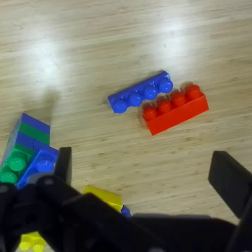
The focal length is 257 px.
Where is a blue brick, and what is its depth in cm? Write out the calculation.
Location: (141, 93)
Edges: (111, 107), (170, 79)
Size in the image = √((170 − 111)² + (107 − 79)²) = 65 px
True size ≈ 12.4 cm
Depth = focal length × true size ÷ size in the image = 257 × 12.4 ÷ 65 = 49.0 cm
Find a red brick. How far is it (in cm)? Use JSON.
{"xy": [176, 114], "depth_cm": 52.5}
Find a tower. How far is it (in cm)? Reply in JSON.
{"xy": [35, 132], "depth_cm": 47.7}
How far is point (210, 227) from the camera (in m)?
0.091
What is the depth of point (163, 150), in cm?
60.6
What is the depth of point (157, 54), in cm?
49.2
